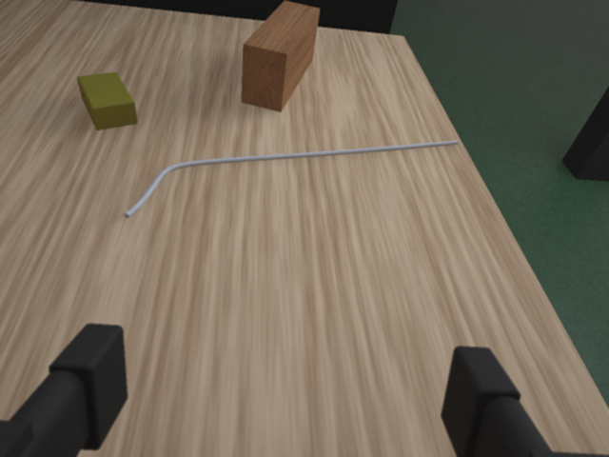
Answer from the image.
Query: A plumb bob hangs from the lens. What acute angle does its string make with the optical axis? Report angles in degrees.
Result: about 47°
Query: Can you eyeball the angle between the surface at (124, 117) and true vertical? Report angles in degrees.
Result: about 0°
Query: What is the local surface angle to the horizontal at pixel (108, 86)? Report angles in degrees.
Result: about 0°
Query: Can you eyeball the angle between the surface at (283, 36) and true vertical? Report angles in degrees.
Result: about 90°
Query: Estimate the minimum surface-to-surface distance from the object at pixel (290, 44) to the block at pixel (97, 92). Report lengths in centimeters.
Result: about 12.2cm
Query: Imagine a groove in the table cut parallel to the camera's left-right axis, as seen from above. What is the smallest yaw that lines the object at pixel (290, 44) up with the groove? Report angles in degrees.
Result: about 76°
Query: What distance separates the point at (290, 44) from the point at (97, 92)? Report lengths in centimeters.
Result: about 20.9cm
